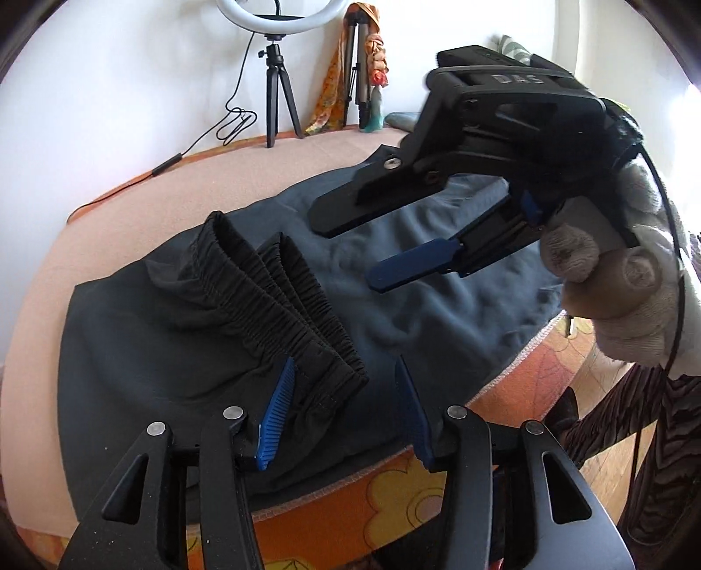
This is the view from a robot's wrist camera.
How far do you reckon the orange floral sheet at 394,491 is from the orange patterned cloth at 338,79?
Straight line: 25.8 inches.
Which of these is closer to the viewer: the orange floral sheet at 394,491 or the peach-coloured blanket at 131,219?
The orange floral sheet is in front.
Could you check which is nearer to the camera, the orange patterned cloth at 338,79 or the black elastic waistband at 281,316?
The black elastic waistband is closer to the camera.
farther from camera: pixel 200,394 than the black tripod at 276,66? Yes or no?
No.
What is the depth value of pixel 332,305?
About 6.7 inches from the camera.
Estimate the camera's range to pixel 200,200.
Estimated at 11.4 inches.
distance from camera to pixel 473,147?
Roughly 3.5 inches from the viewpoint.
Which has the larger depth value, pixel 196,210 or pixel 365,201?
Pixel 196,210 is deeper.
